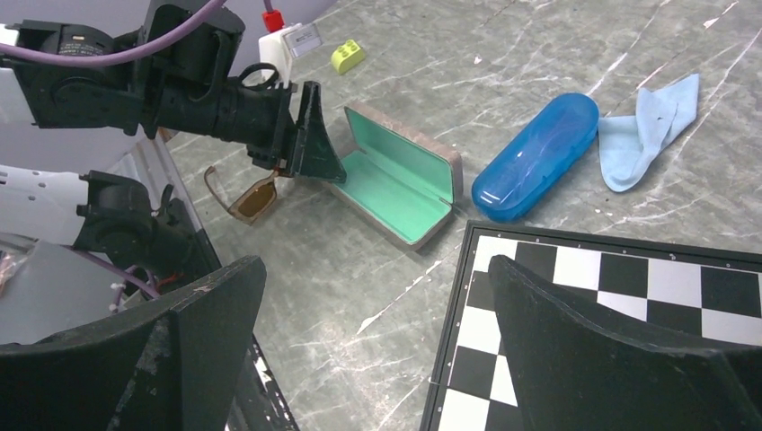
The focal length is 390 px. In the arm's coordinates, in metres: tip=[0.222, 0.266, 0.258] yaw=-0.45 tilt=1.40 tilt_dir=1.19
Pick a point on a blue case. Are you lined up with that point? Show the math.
Blue case: pixel (517, 179)
Where the gripper would land if lowered vertically: (471, 358)
Offset right in the picture ≈ 0.063 m
Offset up in the picture ≈ 0.161 m
Picture right, in the arm's axes = (cos(yaw), sin(yaw)) = (cos(-0.45), sin(-0.45)) = (0.900, -0.435)
Picture up, in the arm's axes = (-sin(yaw), cos(yaw)) = (0.435, 0.900)
Move = offset right × picture right + offset up × picture up = 0.063 × (0.900, -0.435) + 0.161 × (0.435, 0.900) = (0.127, 0.117) m
New position = tip + move = (0.222, 0.266) + (0.127, 0.117) = (0.349, 0.383) m
Distance to move = √(0.127² + 0.117²) = 0.173 m
Lined up (within 0.02 m)? 0.173 ≥ 0.02, so no
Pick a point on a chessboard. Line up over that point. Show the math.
Chessboard: pixel (684, 287)
Where the gripper would land if lowered vertically: (471, 358)
Offset right in the picture ≈ 0.173 m
Offset up in the picture ≈ 0.045 m
Picture right, in the arm's axes = (cos(yaw), sin(yaw)) = (cos(-0.45), sin(-0.45)) = (0.900, -0.435)
Picture up, in the arm's axes = (-sin(yaw), cos(yaw)) = (0.435, 0.900)
Move = offset right × picture right + offset up × picture up = 0.173 × (0.900, -0.435) + 0.045 × (0.435, 0.900) = (0.175, -0.035) m
New position = tip + move = (0.222, 0.266) + (0.175, -0.035) = (0.397, 0.231) m
Distance to move = √(0.175² + (-0.035)²) = 0.178 m
Lined up to begin with (within 0.02 m)? 0.178 ≥ 0.02, so no
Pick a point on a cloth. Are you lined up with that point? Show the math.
Cloth: pixel (636, 135)
Where the gripper would land if lowered vertically: (471, 358)
Offset right in the picture ≈ 0.184 m
Offset up in the picture ≈ 0.205 m
Picture right, in the arm's axes = (cos(yaw), sin(yaw)) = (cos(-0.45), sin(-0.45)) = (0.900, -0.435)
Picture up, in the arm's axes = (-sin(yaw), cos(yaw)) = (0.435, 0.900)
Move = offset right × picture right + offset up × picture up = 0.184 × (0.900, -0.435) + 0.205 × (0.435, 0.900) = (0.255, 0.104) m
New position = tip + move = (0.222, 0.266) + (0.255, 0.104) = (0.477, 0.370) m
Distance to move = √(0.255² + 0.104²) = 0.275 m
Lined up (within 0.02 m)? 0.275 ≥ 0.02, so no
